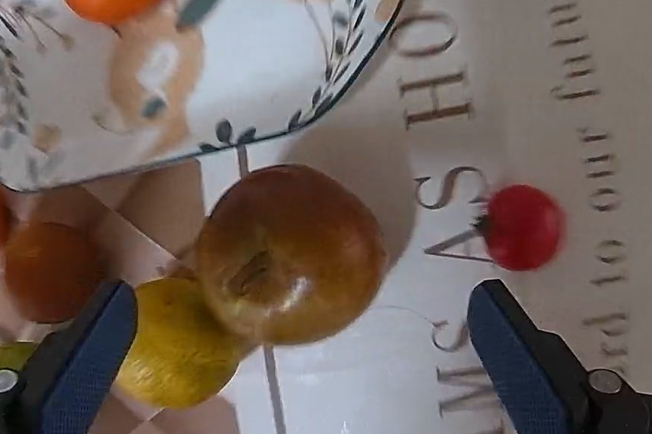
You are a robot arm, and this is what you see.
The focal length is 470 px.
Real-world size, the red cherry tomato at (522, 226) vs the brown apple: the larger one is the brown apple.
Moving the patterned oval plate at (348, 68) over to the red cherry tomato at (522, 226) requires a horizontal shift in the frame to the right.
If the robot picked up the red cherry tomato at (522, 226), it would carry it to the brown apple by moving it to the left in the frame.
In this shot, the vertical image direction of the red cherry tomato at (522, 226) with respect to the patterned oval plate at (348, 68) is down.
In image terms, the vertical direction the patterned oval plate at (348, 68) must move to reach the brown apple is down.
